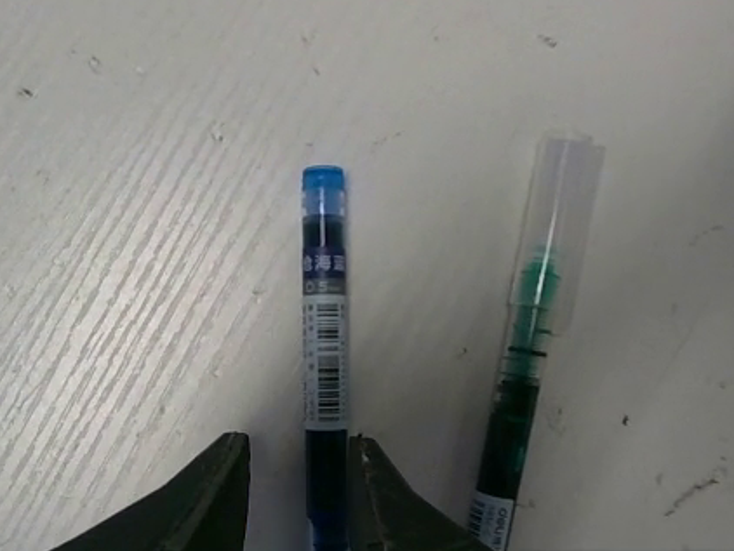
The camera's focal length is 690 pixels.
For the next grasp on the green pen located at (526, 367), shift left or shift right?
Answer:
right
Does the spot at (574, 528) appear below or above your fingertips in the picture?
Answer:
below
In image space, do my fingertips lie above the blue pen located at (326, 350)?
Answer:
no
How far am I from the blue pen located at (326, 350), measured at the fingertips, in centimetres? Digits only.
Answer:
2.3
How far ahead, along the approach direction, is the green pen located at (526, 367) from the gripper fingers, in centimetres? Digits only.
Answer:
1.8
